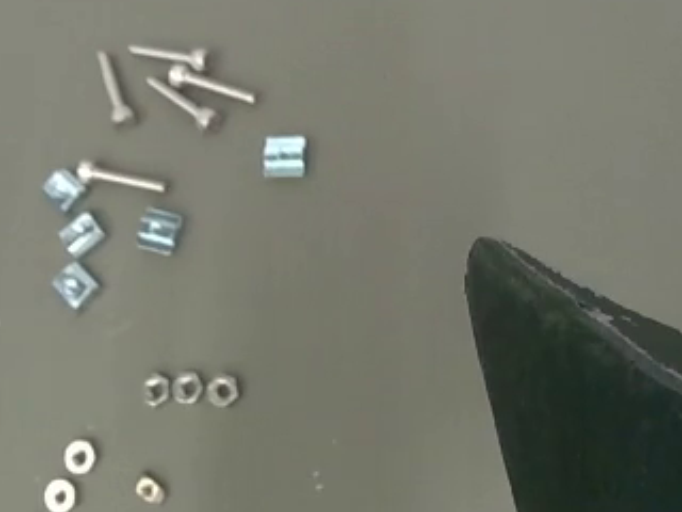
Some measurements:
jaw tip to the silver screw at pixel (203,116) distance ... 10.8 inches
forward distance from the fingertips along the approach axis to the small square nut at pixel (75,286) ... 5.2 inches
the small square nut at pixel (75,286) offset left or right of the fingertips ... 3.0 inches to the left
